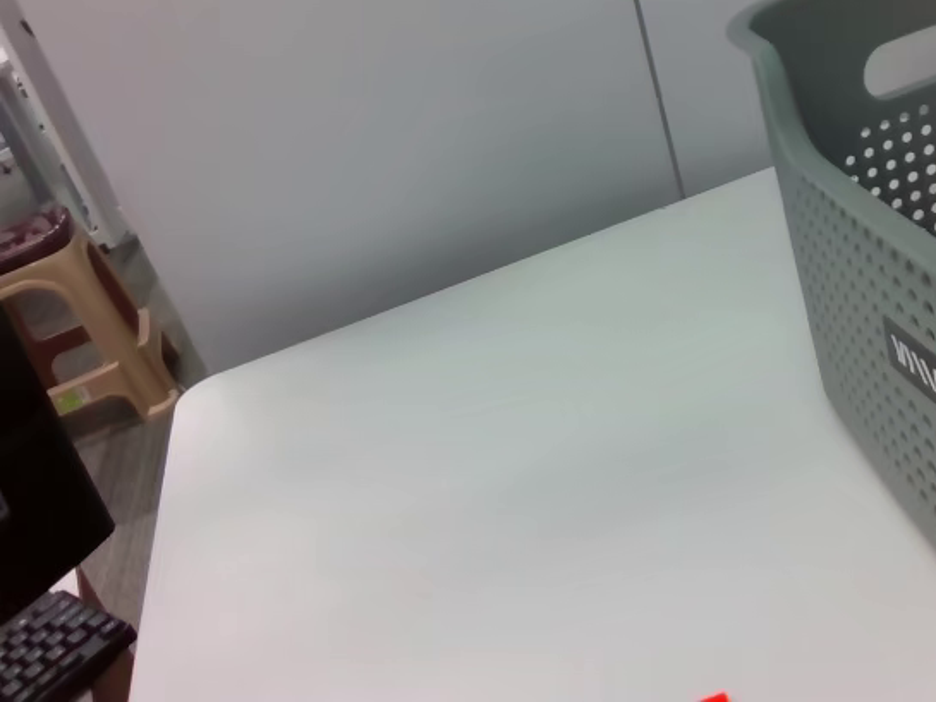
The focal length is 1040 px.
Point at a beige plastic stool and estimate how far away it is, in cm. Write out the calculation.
Position in the image: (47, 254)
Endpoints: (30, 220), (125, 399)
Size in the image = sqrt((125 - 30)**2 + (399 - 220)**2) = 203 px
Real size ~ 46.6 cm
Depth = focal length * real size / size in the image = 1040 * 46.6 / 203 = 238.7 cm
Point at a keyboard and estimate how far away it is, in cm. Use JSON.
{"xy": [59, 642], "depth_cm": 81.9}
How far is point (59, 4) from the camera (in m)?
0.666
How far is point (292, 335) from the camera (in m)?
0.787
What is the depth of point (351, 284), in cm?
77.8
